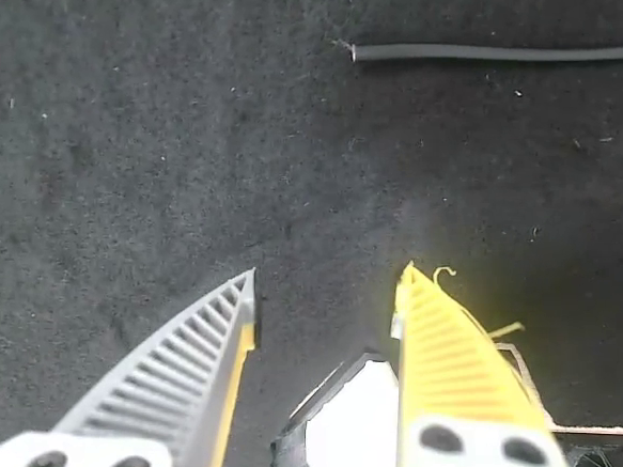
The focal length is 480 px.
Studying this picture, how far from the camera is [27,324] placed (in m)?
0.197

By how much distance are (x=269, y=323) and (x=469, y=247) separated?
0.084 metres

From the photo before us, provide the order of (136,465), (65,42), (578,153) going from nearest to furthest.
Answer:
(136,465) → (65,42) → (578,153)

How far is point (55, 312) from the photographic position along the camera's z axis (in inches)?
7.65

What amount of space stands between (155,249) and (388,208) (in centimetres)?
8.8

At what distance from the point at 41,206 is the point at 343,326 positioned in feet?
0.401

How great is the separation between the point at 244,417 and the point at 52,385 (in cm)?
8.4

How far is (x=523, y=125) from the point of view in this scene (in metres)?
0.163

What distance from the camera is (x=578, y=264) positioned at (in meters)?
0.189

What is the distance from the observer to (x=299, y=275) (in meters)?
0.189

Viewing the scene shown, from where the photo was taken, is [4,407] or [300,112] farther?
[4,407]

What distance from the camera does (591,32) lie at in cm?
14.9

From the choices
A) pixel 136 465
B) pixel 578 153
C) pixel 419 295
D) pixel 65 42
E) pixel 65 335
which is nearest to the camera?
pixel 136 465

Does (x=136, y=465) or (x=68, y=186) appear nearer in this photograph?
(x=136, y=465)

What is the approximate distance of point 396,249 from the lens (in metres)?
0.184

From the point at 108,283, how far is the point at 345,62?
0.121 meters

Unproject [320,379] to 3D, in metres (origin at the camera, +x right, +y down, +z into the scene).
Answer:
(0.004, 0.064, 0.215)

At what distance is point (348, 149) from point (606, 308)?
12.7 centimetres

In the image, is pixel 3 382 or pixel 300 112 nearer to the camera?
pixel 300 112

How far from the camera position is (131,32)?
0.477 ft

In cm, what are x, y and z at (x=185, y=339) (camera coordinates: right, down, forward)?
(-2.6, 2.2, 10.1)

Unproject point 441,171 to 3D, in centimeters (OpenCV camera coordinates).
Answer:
(4.6, -2.2, 17.0)

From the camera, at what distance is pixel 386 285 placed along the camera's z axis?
0.192 meters
